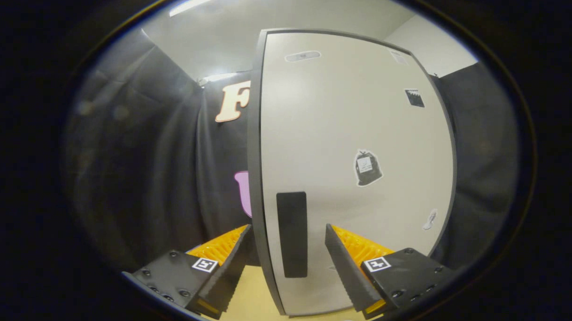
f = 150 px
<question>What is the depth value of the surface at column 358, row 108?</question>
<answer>roughly 16.0 cm</answer>
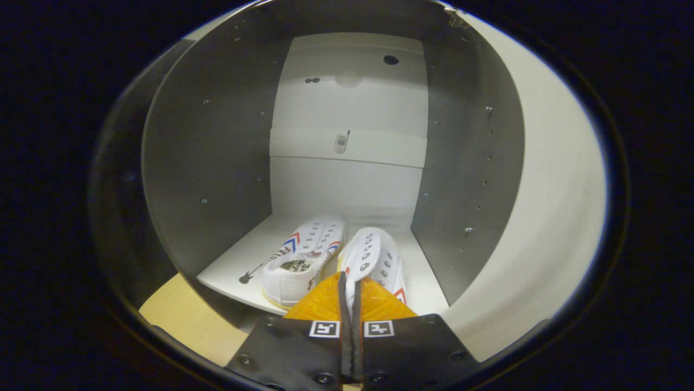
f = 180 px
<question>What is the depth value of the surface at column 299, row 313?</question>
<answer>roughly 8.0 cm</answer>
